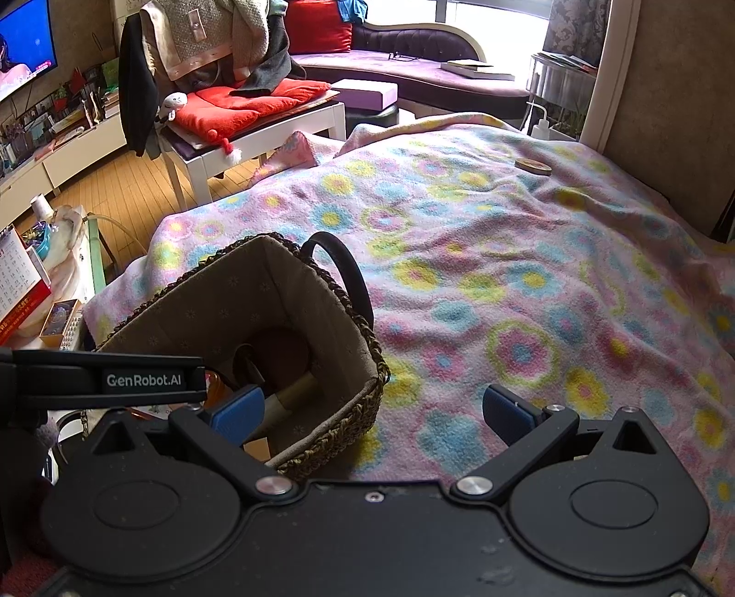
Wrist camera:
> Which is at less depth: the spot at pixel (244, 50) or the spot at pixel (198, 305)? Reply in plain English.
In this photo, of the spot at pixel (244, 50) and the spot at pixel (198, 305), the one closer to the camera is the spot at pixel (198, 305).
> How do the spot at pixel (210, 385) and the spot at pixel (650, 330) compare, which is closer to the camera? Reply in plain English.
Depth-wise, of the spot at pixel (210, 385) and the spot at pixel (650, 330), the nearer is the spot at pixel (210, 385).
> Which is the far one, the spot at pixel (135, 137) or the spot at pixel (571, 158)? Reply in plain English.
From the camera's viewpoint, the farther of the spot at pixel (135, 137) and the spot at pixel (571, 158) is the spot at pixel (135, 137).
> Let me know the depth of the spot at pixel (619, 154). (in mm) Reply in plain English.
In camera coordinates, the spot at pixel (619, 154) has a depth of 595 millimeters.
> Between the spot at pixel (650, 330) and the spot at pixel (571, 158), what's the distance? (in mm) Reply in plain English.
The distance separating the spot at pixel (650, 330) and the spot at pixel (571, 158) is roughly 443 millimeters.
